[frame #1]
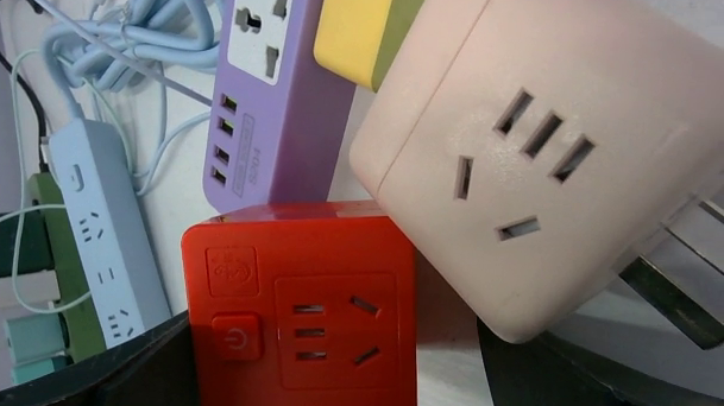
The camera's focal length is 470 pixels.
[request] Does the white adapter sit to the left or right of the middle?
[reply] right
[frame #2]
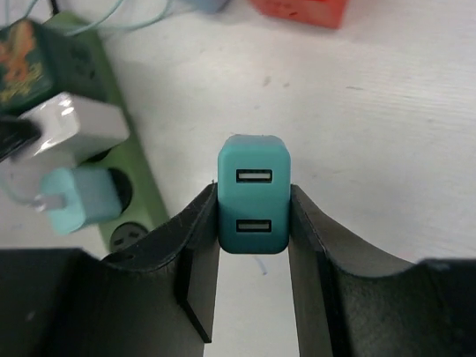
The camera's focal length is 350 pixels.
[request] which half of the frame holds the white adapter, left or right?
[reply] left
